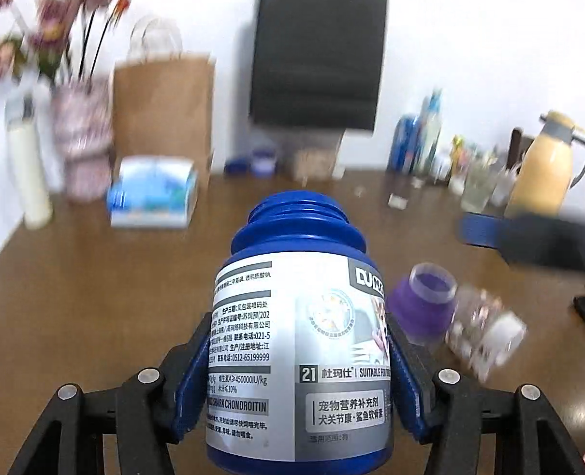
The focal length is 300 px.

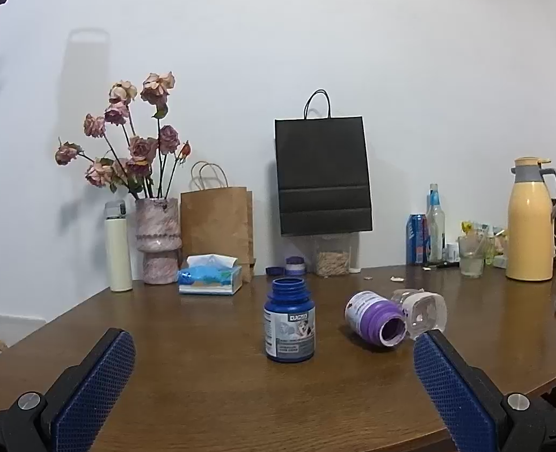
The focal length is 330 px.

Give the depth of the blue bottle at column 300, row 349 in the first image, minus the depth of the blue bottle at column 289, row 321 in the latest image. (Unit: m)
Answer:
-0.301 metres.
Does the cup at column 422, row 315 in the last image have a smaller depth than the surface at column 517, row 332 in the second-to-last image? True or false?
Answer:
False.
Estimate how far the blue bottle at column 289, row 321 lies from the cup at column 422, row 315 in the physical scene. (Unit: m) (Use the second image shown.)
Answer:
0.187 metres.
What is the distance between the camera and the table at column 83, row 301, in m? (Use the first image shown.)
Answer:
0.278 metres.
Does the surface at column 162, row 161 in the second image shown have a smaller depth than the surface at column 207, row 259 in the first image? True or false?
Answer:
False.
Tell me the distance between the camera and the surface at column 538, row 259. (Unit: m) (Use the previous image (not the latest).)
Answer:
0.065 metres.
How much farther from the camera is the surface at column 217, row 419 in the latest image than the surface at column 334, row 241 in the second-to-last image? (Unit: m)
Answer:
0.159 metres.
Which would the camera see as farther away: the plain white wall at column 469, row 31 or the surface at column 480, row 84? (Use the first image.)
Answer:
The surface at column 480, row 84.
